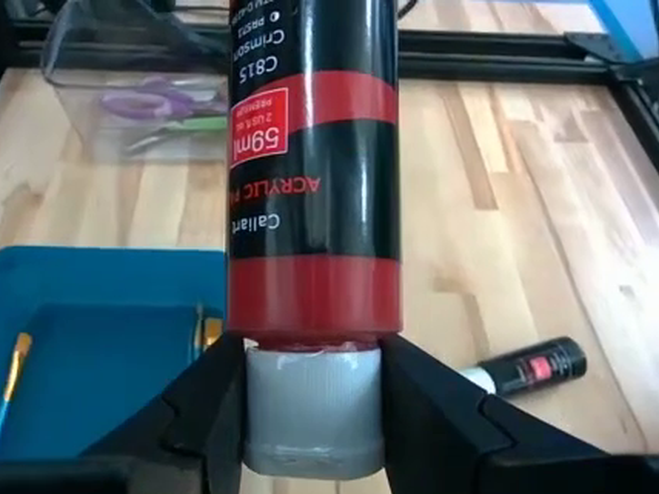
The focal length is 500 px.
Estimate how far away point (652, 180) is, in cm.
51.7
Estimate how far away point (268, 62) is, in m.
0.085
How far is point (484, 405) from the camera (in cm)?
7.1
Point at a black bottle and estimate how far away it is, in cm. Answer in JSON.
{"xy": [530, 370], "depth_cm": 36.2}
